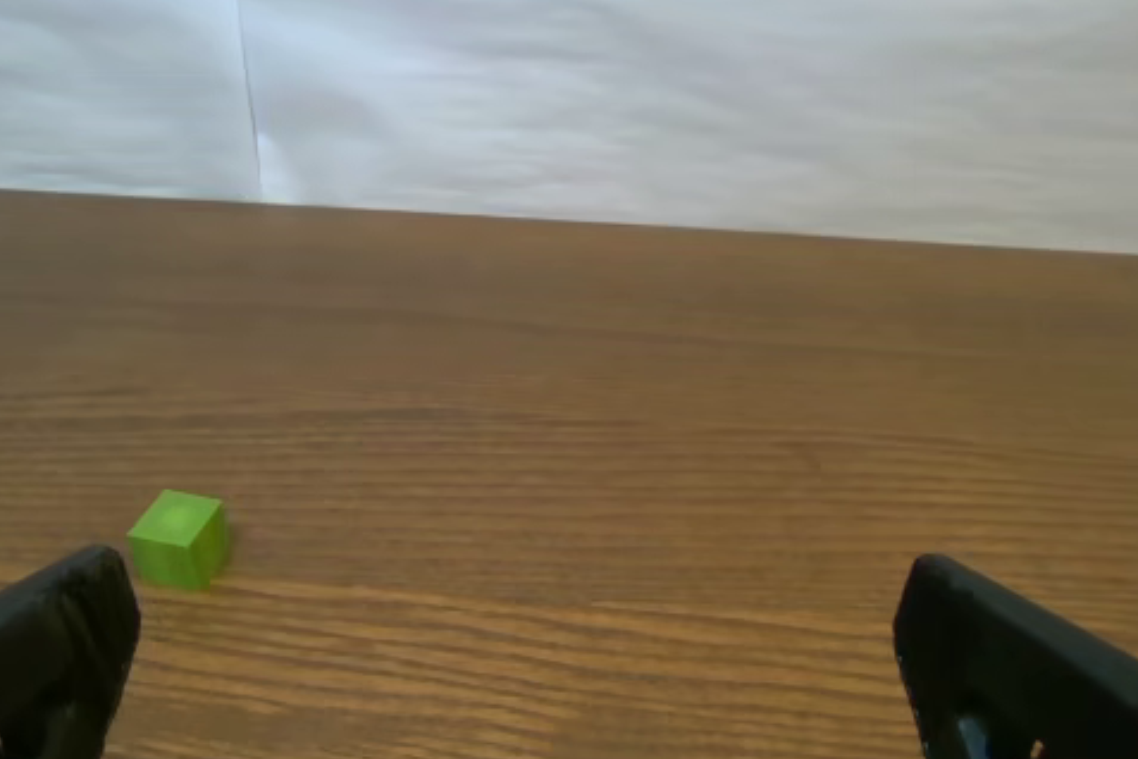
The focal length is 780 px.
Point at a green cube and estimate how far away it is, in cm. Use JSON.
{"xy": [177, 535], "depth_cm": 29.8}
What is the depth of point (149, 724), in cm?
25.9
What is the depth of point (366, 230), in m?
0.600
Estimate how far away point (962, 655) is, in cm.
8.4
